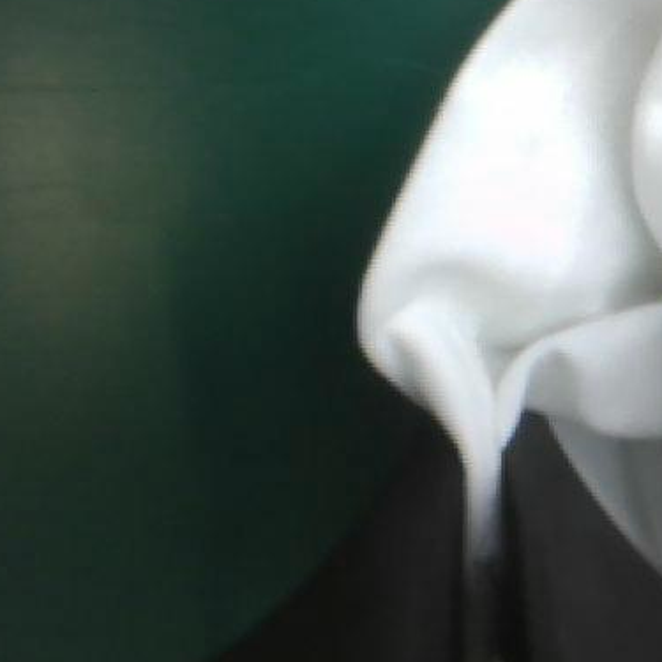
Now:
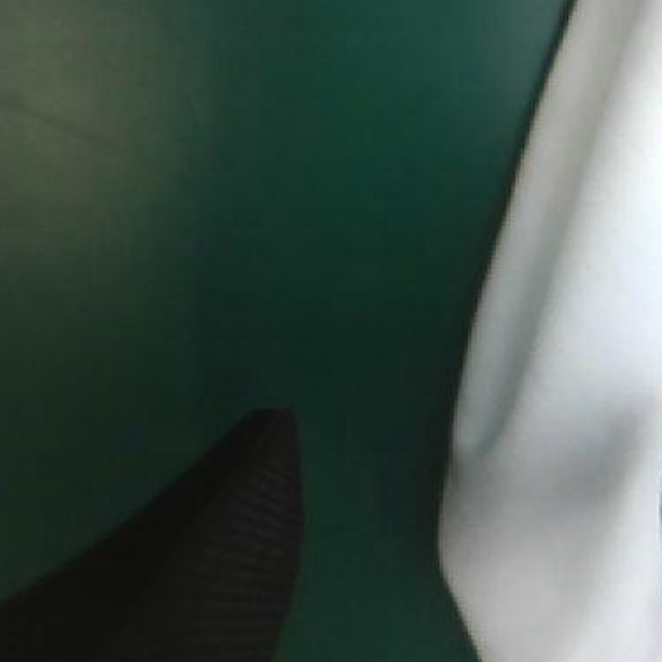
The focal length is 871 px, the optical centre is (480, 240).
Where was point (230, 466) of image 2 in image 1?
on the gripper
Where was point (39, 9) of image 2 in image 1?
out of view
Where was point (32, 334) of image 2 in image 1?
out of view
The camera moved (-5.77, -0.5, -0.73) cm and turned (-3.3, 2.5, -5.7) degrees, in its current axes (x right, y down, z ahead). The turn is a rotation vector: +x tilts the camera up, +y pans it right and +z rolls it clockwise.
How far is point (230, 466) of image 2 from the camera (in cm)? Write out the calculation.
Same point in image 1: it moves with the camera, so can't triangulate
Depth by eye ≈ 9.7 cm
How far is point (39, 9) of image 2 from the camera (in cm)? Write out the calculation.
Same point in image 1: out of view, so can't triangulate
Depth by eye ≈ 12.3 cm
